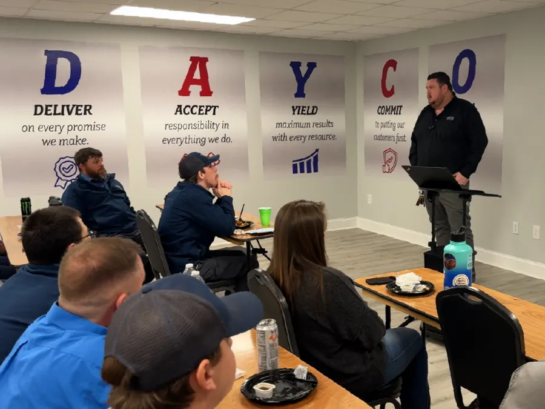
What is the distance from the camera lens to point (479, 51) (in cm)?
538

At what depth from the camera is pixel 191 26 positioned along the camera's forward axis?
581 cm

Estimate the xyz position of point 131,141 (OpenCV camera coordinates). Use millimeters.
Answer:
(-1649, -737, 5980)

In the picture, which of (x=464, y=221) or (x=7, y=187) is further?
(x=7, y=187)

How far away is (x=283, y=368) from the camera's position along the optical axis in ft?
5.58

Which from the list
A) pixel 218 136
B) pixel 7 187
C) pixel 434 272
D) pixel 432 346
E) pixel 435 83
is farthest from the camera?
pixel 218 136

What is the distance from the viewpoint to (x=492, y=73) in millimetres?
5273

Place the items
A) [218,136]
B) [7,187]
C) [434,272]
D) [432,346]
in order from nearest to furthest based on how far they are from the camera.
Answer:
[434,272], [432,346], [7,187], [218,136]

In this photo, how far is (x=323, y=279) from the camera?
191 centimetres

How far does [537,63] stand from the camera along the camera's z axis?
4.85m

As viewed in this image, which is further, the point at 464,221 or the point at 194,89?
the point at 194,89

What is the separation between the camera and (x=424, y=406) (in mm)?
2236

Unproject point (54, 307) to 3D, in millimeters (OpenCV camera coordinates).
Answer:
(-594, 281, 1394)

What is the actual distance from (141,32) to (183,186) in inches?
121

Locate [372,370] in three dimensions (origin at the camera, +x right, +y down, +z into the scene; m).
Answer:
(0.39, 0.65, 1.99)

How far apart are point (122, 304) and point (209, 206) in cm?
257

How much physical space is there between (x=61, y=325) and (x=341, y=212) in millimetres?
6278

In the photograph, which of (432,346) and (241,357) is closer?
(241,357)

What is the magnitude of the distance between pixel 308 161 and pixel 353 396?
574 cm

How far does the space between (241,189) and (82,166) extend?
268 cm

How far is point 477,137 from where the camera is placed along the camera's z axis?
4.63m

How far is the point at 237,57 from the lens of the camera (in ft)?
21.0

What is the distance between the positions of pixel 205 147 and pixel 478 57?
327 centimetres
